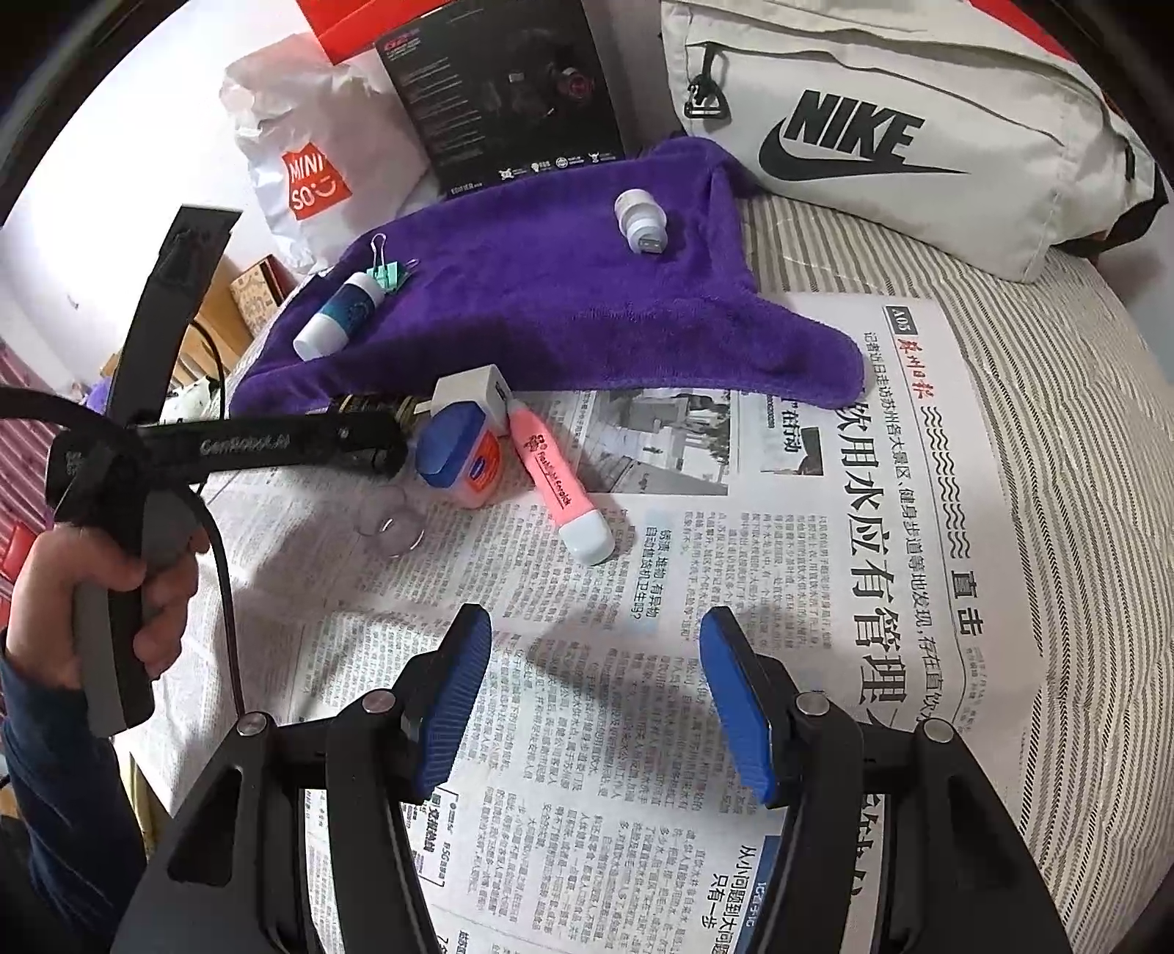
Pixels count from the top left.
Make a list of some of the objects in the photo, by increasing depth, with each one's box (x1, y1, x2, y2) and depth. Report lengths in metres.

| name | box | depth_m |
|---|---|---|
| newspaper | [128, 295, 1042, 954] | 0.114 |
| pink flashlight earpick | [508, 398, 615, 566] | 0.152 |
| blue vaseline jar | [415, 401, 502, 509] | 0.160 |
| white small box | [429, 365, 511, 437] | 0.182 |
| clear plastic round container | [354, 485, 426, 559] | 0.193 |
| purple towel | [231, 138, 864, 415] | 0.258 |
| green binder clip | [367, 233, 418, 294] | 0.303 |

